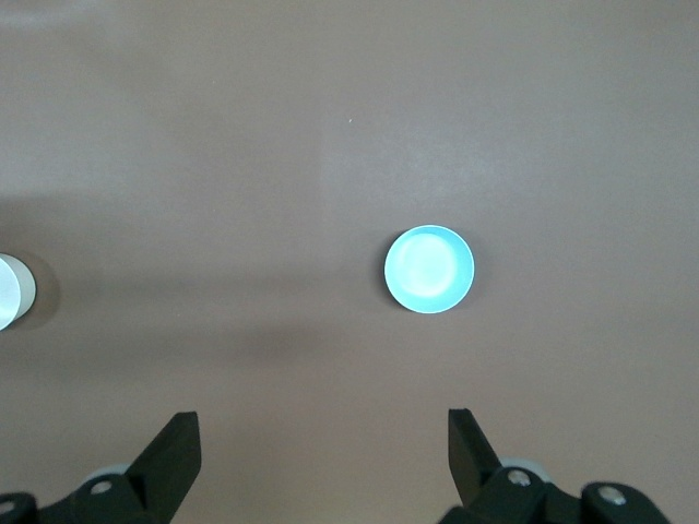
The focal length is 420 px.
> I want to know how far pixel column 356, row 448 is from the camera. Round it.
25 in.
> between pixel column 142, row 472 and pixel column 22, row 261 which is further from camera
Pixel column 22, row 261.
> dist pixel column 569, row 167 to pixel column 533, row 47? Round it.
7 in.
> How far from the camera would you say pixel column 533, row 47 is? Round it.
23 in.
